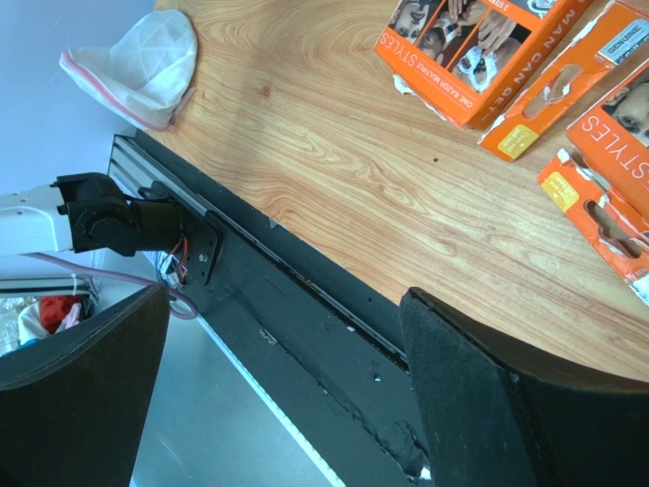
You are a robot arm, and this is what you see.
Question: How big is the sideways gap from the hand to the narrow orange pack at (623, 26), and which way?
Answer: Roughly 15 centimeters right for the narrow orange pack at (623, 26).

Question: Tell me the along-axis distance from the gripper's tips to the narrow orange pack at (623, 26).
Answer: Something like 11 centimeters.

